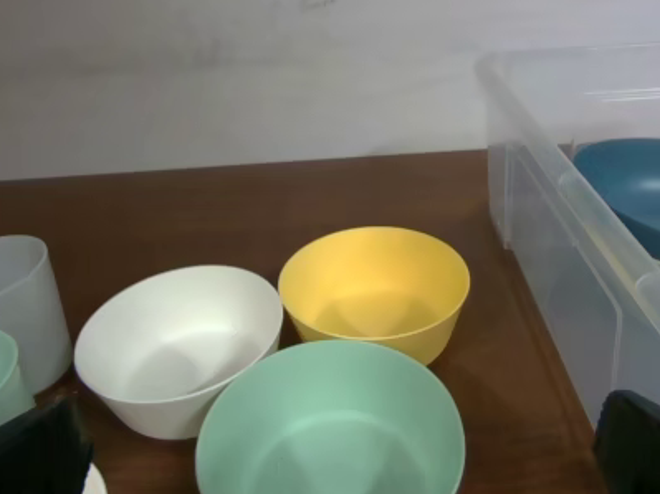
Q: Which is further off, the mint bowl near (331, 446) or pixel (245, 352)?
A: Pixel (245, 352).
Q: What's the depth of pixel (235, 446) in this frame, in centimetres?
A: 26.9 centimetres.
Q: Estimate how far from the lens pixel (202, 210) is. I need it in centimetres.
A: 53.9 centimetres.
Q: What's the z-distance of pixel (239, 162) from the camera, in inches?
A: 24.7 inches.
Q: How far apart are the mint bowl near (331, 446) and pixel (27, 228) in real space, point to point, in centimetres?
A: 41.1 centimetres.
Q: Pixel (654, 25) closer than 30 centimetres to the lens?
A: No.
